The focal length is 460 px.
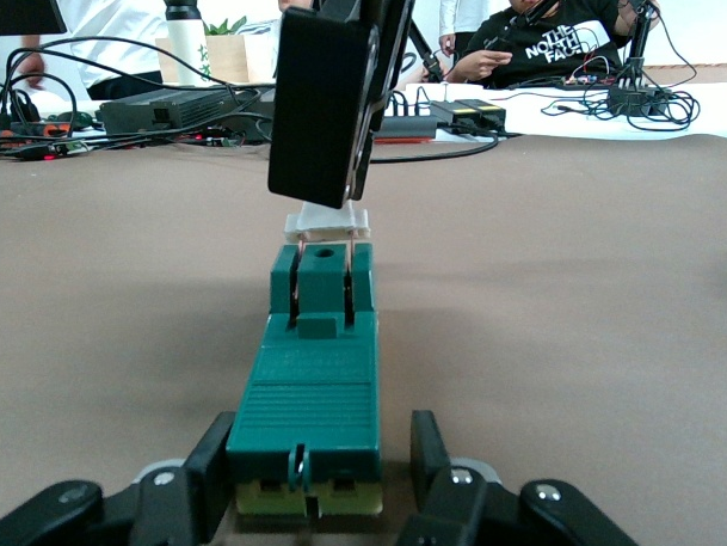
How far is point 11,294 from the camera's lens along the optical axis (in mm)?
272

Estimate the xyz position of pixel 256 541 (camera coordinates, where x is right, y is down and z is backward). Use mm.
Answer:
(-31, 78, -132)

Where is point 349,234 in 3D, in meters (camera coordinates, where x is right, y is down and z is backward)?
(-0.006, -0.017, -0.205)

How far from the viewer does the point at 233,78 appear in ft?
3.37

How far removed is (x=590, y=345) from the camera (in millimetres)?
211

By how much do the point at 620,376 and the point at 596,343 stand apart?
0.02 m

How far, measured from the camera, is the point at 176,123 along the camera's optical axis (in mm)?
659

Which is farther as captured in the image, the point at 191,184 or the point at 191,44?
the point at 191,44

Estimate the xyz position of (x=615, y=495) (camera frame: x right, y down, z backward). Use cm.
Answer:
(7.9, 7.0, -14.3)

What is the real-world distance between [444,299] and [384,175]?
0.830ft

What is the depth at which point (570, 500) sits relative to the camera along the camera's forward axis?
0.10m

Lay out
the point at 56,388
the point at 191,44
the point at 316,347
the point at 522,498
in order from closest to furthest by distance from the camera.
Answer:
the point at 522,498
the point at 316,347
the point at 56,388
the point at 191,44

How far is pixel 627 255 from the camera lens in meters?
0.29

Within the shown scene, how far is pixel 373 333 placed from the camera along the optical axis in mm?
171

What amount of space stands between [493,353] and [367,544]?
0.11 m

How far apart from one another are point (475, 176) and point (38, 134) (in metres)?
0.63

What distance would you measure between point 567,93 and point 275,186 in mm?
1026

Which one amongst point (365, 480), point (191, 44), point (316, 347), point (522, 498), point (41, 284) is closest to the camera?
point (522, 498)

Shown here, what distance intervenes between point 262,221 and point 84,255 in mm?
127

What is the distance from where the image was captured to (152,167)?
53.5 centimetres

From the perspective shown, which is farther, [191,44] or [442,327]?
[191,44]

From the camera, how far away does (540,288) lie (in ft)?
0.85

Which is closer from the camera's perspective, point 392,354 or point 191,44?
point 392,354
